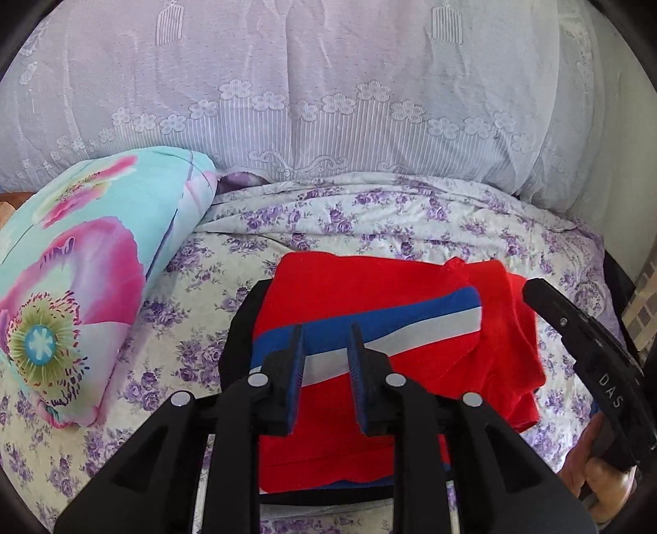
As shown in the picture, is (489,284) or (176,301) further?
(176,301)

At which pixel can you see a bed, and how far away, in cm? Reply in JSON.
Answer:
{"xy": [411, 214], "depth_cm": 35.1}

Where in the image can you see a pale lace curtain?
[329, 82]

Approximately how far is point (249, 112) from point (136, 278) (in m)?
0.30

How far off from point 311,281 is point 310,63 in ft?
1.09

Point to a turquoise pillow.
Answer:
[82, 255]

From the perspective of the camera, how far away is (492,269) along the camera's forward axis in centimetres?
17.3

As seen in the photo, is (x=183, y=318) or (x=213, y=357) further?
(x=183, y=318)

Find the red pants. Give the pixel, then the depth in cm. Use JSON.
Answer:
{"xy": [361, 284], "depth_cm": 17.8}

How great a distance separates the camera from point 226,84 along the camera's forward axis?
292mm

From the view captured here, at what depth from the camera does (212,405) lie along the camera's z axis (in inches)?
2.81

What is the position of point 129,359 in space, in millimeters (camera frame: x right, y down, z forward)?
(-206, 94, 194)

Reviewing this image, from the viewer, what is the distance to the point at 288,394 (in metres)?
0.08

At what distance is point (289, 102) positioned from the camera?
12.92 inches

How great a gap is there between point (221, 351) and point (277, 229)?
7.31 inches

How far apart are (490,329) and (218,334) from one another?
25.8cm

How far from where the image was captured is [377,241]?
0.35m

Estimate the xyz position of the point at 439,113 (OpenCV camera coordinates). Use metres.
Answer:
(0.176, -0.241, 0.306)

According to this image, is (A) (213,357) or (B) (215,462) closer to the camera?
(B) (215,462)

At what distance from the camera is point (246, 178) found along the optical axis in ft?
1.37

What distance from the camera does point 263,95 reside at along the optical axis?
316 millimetres
